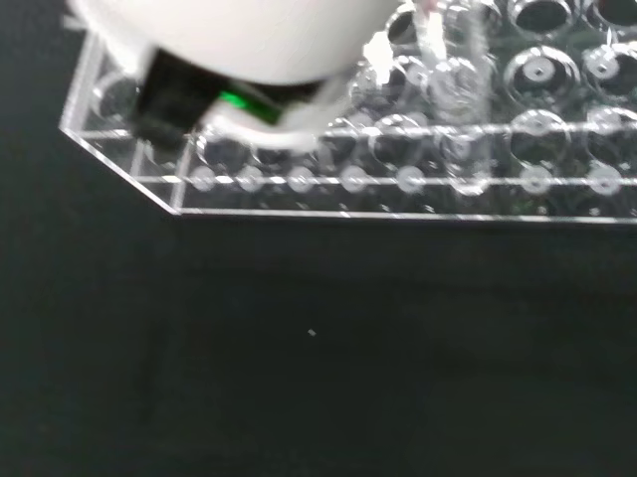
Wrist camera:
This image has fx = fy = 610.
(1) which one is more distant the spot at pixel 414,287 or the spot at pixel 596,454
Solution: The spot at pixel 414,287
(2) how far is the spot at pixel 424,275 from the spot at pixel 596,454 in real life
Report lengths in centimetres.
Solution: Approximately 8.2 cm
(3) How far away from the viewer does the spot at pixel 424,275 sit? Report lengths in centimetres.
Solution: Approximately 23.2 cm
(4) Camera distance of the spot at pixel 12,463? Report lengths in centimetres.
Solution: Approximately 25.3 cm
(5) What's the camera's distance to the spot at pixel 176,368? Report lengths in centimetres.
Solution: Approximately 24.7 cm
(6) what is distance of the spot at pixel 156,429 to the camera
Report lengths in centimetres.
Solution: Approximately 24.1 cm
(7) Can you tell how far the spot at pixel 464,163 is from the camera? Report lengths in centimetres.
Solution: Approximately 24.0 cm
(8) Estimate how far the spot at pixel 176,368 lies from the spot at pixel 464,163 in the physical scene. Report lengths in centimetres.
Solution: Approximately 14.1 cm
